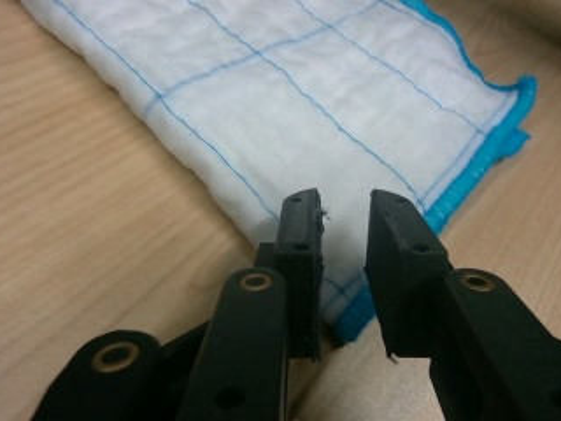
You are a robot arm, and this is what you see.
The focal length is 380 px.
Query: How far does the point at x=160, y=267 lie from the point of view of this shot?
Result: Maybe 4 inches.
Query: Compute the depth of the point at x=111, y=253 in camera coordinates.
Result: I'd say 4 inches.
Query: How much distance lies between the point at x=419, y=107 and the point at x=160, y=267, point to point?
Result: About 5 inches, straight-line.
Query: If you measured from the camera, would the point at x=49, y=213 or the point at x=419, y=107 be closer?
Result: the point at x=49, y=213
